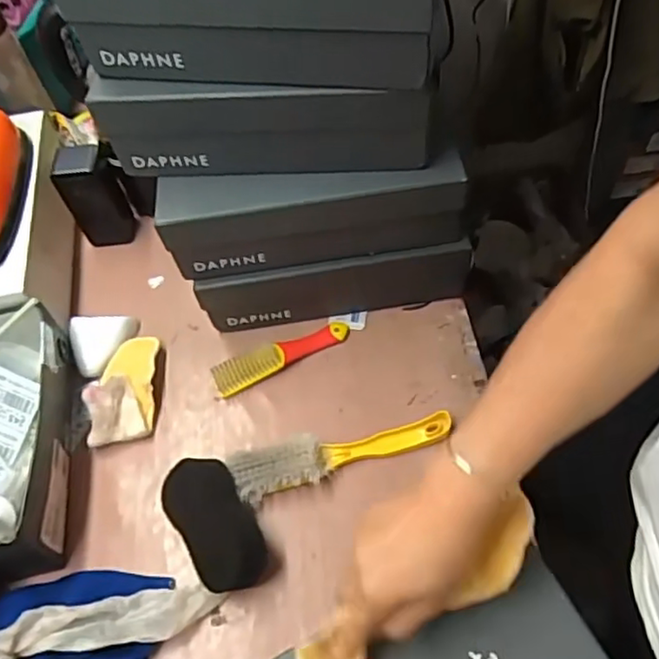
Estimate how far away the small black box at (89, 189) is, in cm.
78.2
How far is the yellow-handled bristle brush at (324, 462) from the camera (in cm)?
63.9
